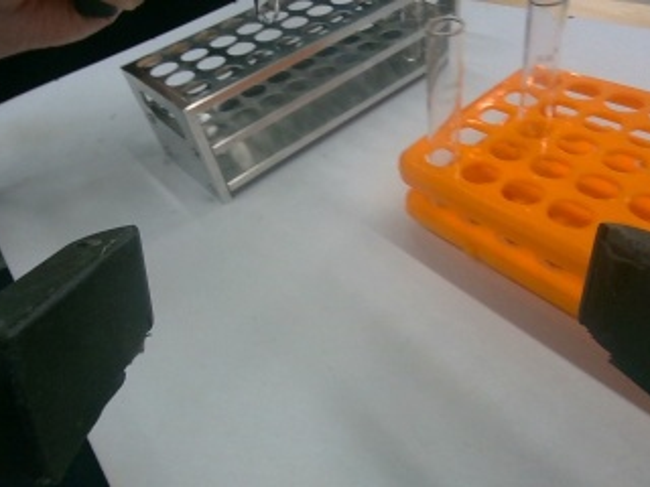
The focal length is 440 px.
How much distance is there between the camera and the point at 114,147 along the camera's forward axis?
38.3 centimetres

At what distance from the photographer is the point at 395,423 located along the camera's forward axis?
0.184 metres

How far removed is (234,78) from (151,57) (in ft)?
0.274

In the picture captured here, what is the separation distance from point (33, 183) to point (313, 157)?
236 millimetres

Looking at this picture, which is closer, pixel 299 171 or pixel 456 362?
pixel 456 362

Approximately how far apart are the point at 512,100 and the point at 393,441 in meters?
0.195

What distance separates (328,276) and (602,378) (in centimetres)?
13.6

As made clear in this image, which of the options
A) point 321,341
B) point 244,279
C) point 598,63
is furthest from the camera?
point 598,63

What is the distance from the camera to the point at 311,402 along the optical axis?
196 millimetres

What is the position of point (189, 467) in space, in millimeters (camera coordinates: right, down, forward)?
(-57, 95, 186)

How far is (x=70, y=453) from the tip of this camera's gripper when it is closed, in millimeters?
72

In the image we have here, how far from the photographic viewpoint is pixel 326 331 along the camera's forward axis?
0.220 meters

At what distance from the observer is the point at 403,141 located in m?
0.318

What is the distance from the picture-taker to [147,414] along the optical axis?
0.207 m

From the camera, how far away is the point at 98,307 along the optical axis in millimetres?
73

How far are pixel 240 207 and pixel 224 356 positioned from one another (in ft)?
0.364

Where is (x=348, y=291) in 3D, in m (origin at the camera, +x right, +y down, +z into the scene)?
(0.012, 0.025, 0.235)

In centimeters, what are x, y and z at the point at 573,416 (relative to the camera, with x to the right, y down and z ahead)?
(9.9, 6.9, 17.2)

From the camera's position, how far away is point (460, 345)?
0.202 metres

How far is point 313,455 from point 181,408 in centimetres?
6.7

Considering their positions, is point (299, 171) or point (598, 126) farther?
point (299, 171)

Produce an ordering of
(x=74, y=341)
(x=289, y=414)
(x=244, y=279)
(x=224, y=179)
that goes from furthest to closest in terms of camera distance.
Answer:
(x=224, y=179), (x=244, y=279), (x=289, y=414), (x=74, y=341)

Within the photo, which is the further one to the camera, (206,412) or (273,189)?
(273,189)

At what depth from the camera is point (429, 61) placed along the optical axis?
181mm

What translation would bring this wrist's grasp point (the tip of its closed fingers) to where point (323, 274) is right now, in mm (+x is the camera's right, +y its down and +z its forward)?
(-11, 11, 133)

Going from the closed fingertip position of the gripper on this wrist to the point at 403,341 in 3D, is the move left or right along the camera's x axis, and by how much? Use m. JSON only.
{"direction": "right", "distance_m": 0.026}

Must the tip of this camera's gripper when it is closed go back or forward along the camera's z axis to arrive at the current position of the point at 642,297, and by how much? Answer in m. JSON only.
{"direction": "back", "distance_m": 0.039}
